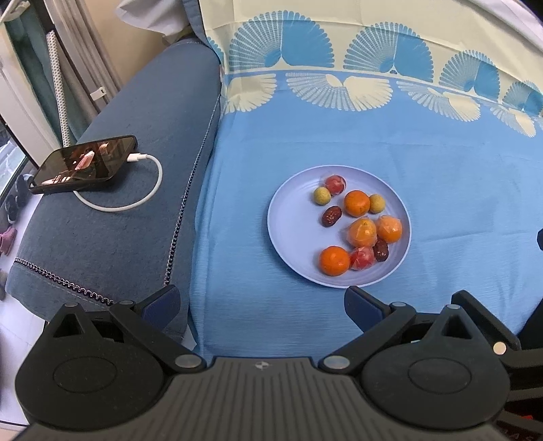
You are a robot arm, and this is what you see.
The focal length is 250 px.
- How far from the camera would you say the point at (296, 305) is?
- Approx. 11.5 in
- Can you tell how far the point at (277, 282) is from the camera?
- Approx. 12.2 in
- Which is further off, the point at (318, 131) or the point at (102, 195)?
- The point at (318, 131)
- Please determine how far apart the point at (318, 131) and the point at (417, 148) are.
- Approx. 8.1 in
